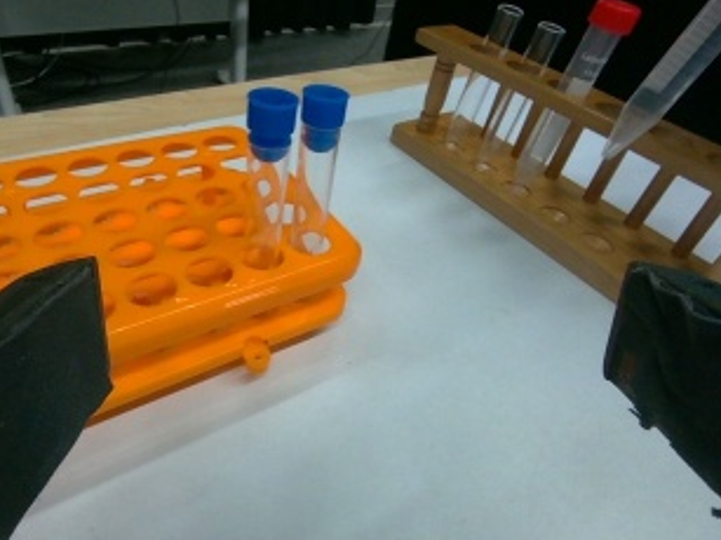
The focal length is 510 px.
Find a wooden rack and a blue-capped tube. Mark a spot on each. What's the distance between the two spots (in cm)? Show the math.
Wooden rack: pixel (593, 235), depth ≈ 30.6 cm
Blue-capped tube: pixel (322, 99), depth ≈ 17.0 cm
Gap across the image ≈ 17.1 cm
Depth gap = 30.6 − 17.0 = 13.6 cm
Total distance = √(gap across the image² + depth gap²) = √(17.1² + 13.6²) = 21.8 cm
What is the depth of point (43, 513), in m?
0.169
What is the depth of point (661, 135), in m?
0.253
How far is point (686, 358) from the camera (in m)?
0.069
